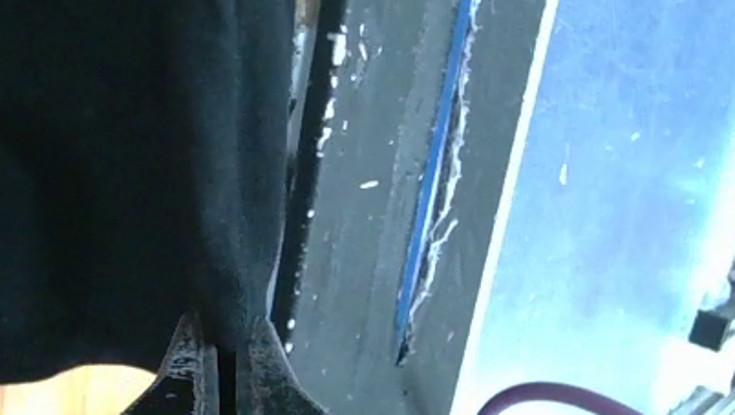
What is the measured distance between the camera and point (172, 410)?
0.093m

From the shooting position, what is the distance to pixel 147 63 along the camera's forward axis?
15.7cm

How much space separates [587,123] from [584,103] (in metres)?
0.013

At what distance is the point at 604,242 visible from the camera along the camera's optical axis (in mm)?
461

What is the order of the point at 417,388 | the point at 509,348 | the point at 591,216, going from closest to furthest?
the point at 417,388 → the point at 509,348 → the point at 591,216

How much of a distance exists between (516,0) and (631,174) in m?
0.187

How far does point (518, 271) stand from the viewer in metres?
0.378

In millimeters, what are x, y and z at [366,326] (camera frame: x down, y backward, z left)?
(43, -290, 1)

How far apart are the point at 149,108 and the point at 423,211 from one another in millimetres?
156

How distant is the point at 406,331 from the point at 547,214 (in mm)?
112

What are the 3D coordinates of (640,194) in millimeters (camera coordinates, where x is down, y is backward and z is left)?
(-7, -486, -154)

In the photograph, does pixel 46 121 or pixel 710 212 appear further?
pixel 710 212

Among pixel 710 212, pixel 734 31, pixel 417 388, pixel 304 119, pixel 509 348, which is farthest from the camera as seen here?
pixel 710 212

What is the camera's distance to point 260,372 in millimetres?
110

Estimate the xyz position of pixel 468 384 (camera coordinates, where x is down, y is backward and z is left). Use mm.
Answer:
(81, -371, -45)

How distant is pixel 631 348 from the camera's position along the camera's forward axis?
56.8cm

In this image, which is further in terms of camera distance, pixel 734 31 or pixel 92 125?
pixel 734 31

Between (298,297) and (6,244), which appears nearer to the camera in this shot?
(6,244)

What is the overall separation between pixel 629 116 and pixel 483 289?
14.2cm

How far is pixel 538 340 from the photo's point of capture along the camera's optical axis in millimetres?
423

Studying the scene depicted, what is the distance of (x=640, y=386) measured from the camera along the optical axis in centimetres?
61.8

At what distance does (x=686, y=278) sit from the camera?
62.5 centimetres

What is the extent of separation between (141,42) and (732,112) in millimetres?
522
